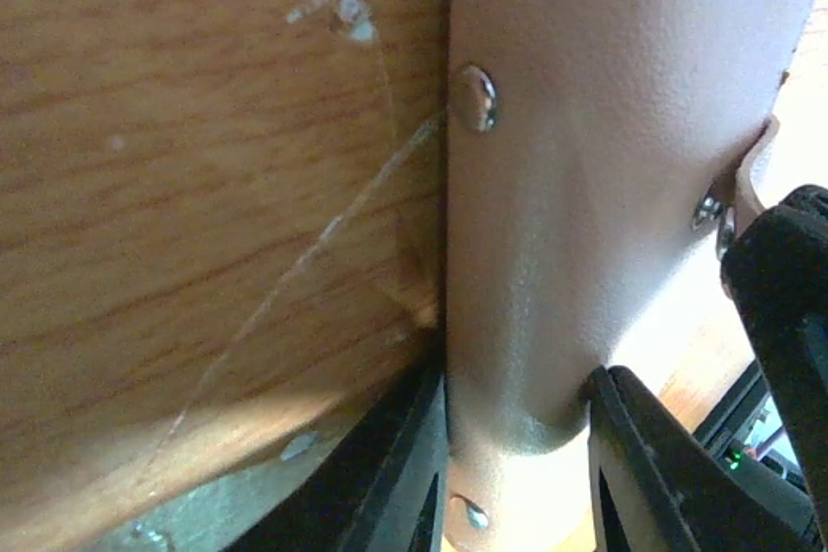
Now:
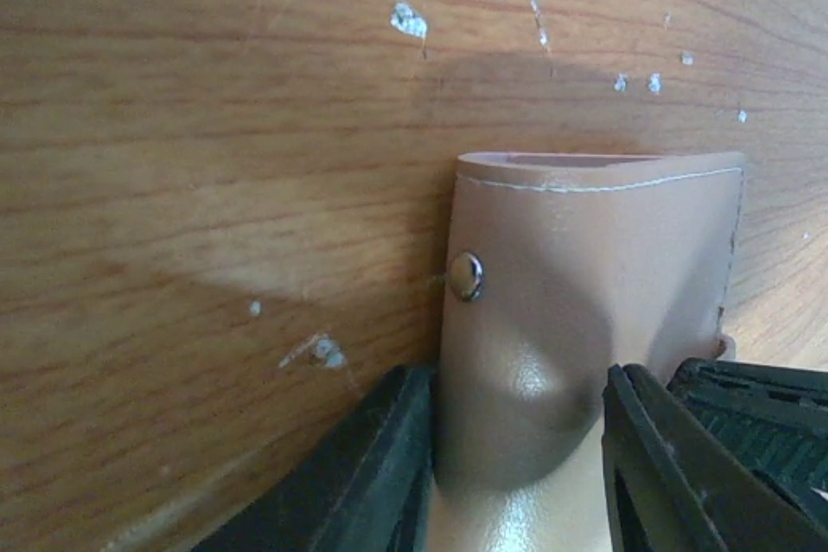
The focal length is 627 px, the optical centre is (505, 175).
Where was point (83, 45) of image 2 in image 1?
out of view
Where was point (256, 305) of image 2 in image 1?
out of view
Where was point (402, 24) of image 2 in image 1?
out of view
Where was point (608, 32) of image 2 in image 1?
out of view
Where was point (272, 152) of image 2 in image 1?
out of view
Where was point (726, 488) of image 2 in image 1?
on the gripper
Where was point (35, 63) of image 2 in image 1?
out of view
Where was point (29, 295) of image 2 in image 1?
out of view
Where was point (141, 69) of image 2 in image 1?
out of view
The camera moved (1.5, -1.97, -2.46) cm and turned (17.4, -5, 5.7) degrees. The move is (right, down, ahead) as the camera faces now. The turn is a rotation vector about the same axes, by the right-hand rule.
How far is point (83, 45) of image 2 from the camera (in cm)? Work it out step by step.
Same point in image 1: out of view, so can't triangulate
Estimated depth ≈ 6.0 cm
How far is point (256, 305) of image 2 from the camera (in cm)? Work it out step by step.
Same point in image 1: out of view, so can't triangulate
Estimated depth ≈ 7.7 cm
